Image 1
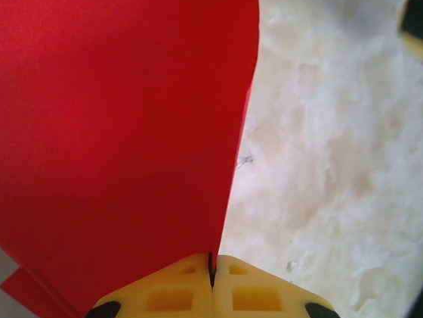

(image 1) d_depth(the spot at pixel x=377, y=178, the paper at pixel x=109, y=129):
4.8 inches
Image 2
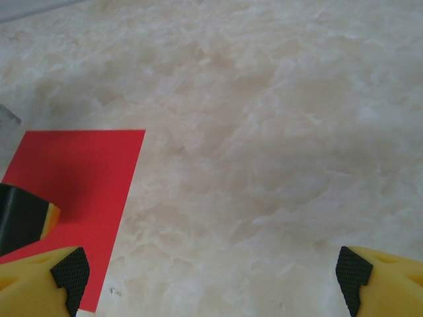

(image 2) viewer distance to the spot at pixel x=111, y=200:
11.2 inches
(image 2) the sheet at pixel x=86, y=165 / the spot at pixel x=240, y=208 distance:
7.8 inches
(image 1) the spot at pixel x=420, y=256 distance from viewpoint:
11.2 inches
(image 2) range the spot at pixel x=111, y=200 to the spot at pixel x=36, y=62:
12.8 inches
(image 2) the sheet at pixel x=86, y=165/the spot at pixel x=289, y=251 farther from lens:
the sheet at pixel x=86, y=165
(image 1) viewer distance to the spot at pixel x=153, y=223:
4.3 inches
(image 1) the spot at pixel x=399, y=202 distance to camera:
9.8 inches
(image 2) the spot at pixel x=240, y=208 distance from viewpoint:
9.7 inches
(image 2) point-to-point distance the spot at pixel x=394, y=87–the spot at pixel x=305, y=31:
4.9 inches
